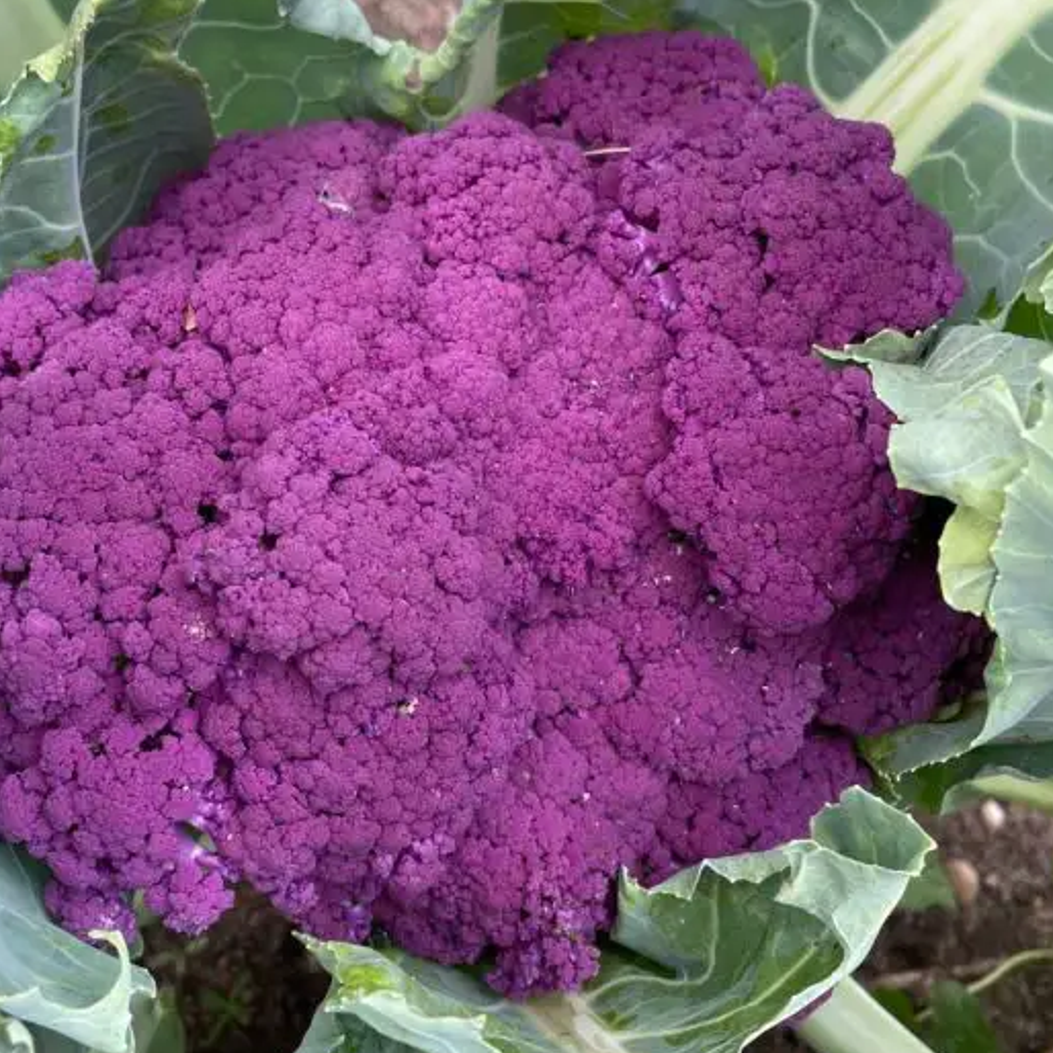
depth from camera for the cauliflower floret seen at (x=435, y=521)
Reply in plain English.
The camera depth at the cauliflower floret seen at (x=435, y=521) is 40.0cm.
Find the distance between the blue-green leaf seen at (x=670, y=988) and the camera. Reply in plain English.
The blue-green leaf seen at (x=670, y=988) is at a depth of 40.9cm.
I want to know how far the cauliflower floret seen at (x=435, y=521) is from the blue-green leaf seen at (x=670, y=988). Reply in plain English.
The segment joining the cauliflower floret seen at (x=435, y=521) and the blue-green leaf seen at (x=670, y=988) has a length of 9.0cm.
